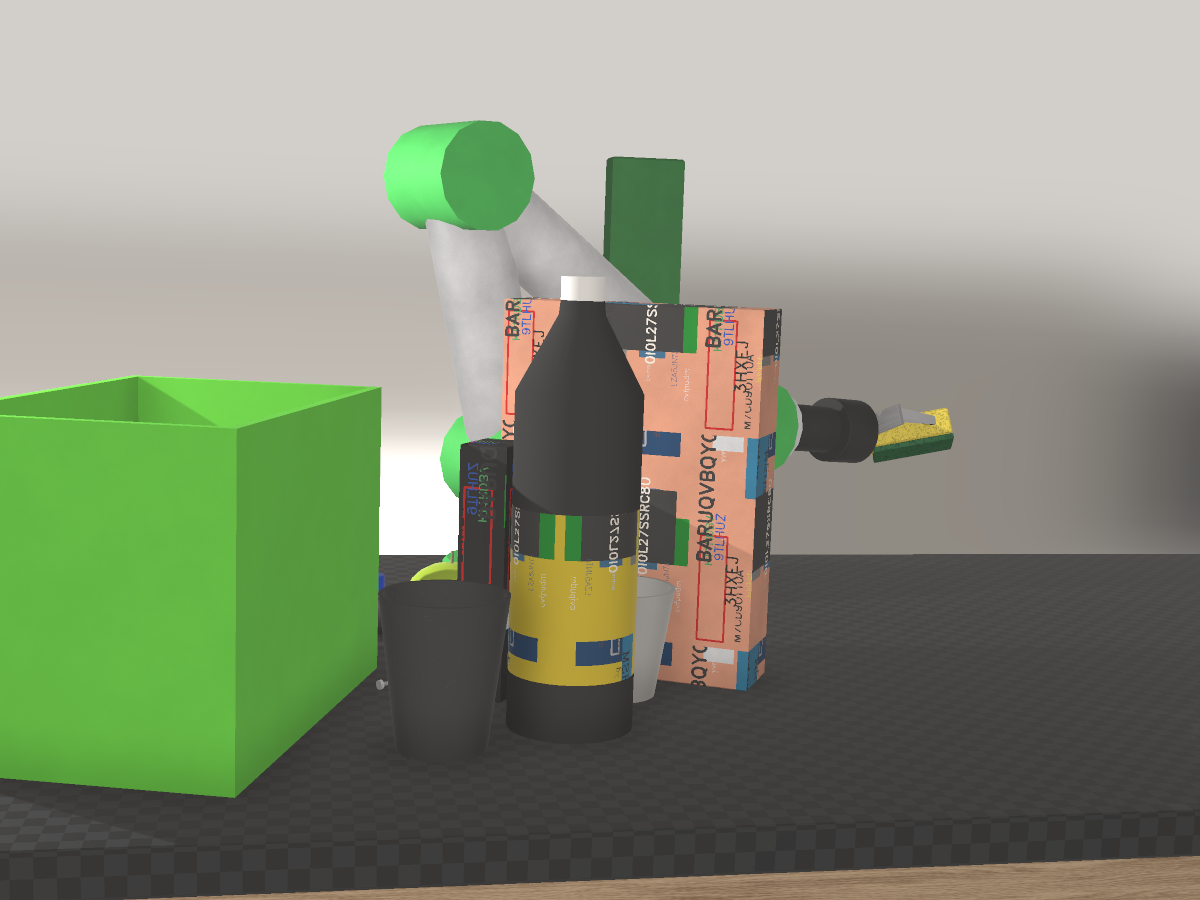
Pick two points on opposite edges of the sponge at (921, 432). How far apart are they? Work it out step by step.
Actual size ~ 8.5 cm
Edge pixels: (877, 441), (951, 427)
Size in pixels = sqrt((951 - 877)**2 + (441 - 427)**2) = 75 px
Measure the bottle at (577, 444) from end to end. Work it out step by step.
Actual size ~ 31.2 cm
Edge pixels: (569, 743), (583, 276)
Size in pixels = sqrt((583 - 569)**2 + (743 - 276)**2) = 467 px
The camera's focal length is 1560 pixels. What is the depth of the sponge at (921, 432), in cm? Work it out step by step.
Depth = focal length * actual size / size in pixels = 1560 * 8.5 / 75 = 176.8 cm
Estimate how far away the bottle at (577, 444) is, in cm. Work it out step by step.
Depth = focal length * actual size / size in pixels = 1560 * 31.2 / 467 = 104.2 cm
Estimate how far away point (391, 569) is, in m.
1.589
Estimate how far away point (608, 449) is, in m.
1.025
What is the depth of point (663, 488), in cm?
119.1
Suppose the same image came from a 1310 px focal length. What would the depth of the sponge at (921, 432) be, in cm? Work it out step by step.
Depth = focal length * actual size / size in pixels = 1310 * 8.5 / 75 = 148.5 cm
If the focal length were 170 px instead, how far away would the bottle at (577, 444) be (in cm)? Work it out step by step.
Depth = focal length * actual size / size in pixels = 170 * 31.2 / 467 = 11.4 cm
